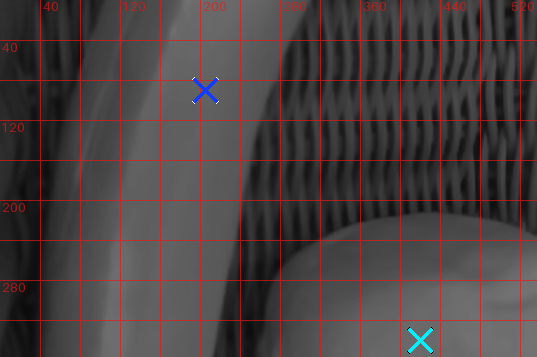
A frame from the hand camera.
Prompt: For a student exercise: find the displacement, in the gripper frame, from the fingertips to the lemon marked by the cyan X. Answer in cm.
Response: The TCP reaches the lemon marked by the cyan X after a tool-frame translation of 3.2 cm to the right, 3.5 cm down and 4.6 cm forward.

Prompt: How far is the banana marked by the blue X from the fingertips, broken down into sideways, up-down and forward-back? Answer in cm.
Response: Along the gripper's own axes, the banana marked by the blue X is offset from the fingertips by 1.0 cm to the left, 1.6 cm up and 5.0 cm forward.

